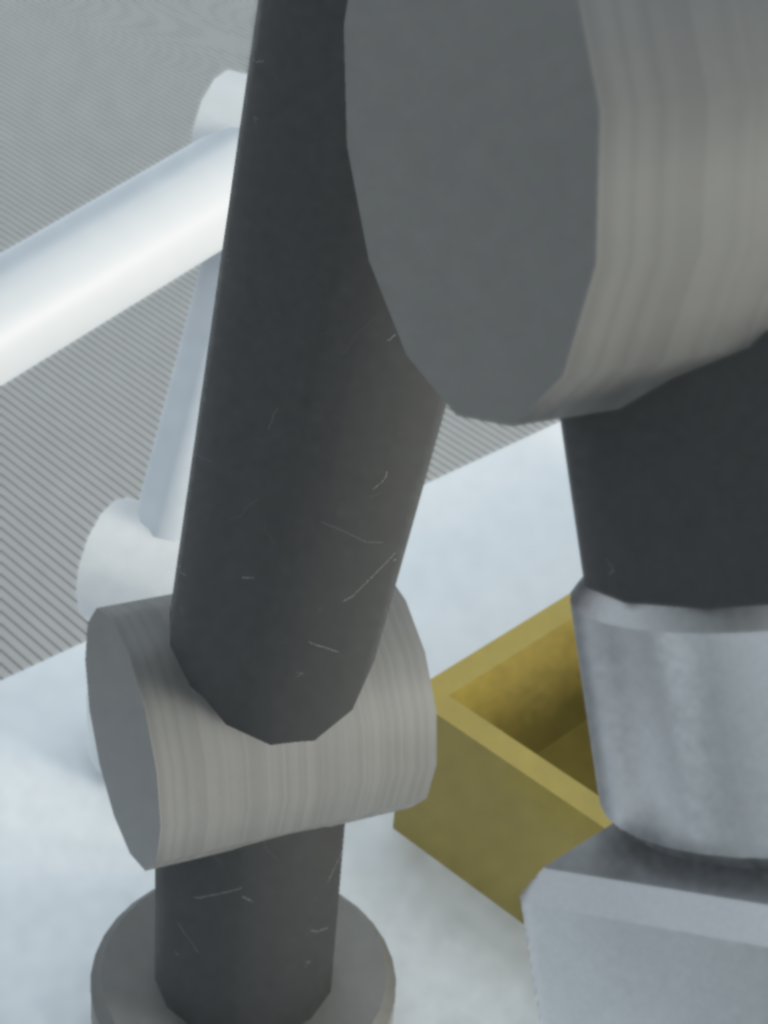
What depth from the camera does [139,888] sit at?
783 millimetres

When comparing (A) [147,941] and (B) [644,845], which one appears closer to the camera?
(B) [644,845]

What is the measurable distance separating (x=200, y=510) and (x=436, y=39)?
0.914 feet

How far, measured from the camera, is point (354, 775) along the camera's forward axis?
608 millimetres

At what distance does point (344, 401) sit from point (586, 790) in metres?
0.307

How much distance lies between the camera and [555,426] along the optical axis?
3.617 ft

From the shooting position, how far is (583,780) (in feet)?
2.795

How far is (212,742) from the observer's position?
1.924 ft

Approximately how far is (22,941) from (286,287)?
1.278 feet

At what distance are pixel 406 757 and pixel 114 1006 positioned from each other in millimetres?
161

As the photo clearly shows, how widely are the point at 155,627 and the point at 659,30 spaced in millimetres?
389

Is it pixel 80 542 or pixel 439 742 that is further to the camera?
pixel 80 542

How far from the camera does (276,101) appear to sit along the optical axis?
1.403ft

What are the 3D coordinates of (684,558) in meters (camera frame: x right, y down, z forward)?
(0.043, 0.007, 0.277)

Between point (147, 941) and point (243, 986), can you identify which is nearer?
point (243, 986)

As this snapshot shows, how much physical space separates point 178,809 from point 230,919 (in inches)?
2.96

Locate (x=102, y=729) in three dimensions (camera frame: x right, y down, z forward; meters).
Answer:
(-0.094, 0.073, 0.644)

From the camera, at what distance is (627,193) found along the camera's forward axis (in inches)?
9.44

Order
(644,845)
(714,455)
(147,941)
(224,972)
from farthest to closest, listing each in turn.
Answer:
(147,941) → (224,972) → (644,845) → (714,455)

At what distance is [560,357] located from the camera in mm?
255

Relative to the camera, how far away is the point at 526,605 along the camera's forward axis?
960 millimetres

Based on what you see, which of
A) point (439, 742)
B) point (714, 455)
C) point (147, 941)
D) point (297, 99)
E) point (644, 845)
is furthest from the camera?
point (439, 742)

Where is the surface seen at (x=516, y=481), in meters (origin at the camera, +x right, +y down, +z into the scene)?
(0.073, -0.017, 1.052)
